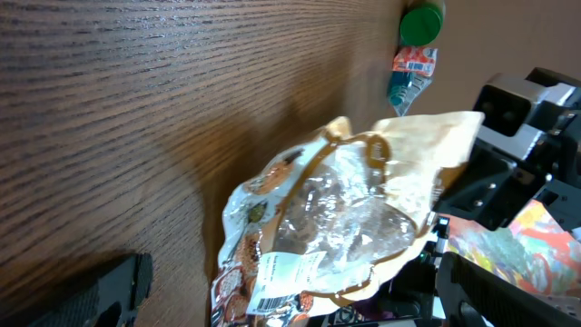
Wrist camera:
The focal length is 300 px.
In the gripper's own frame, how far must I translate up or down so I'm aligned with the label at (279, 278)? 49 mm down.
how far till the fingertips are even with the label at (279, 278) 41 mm.
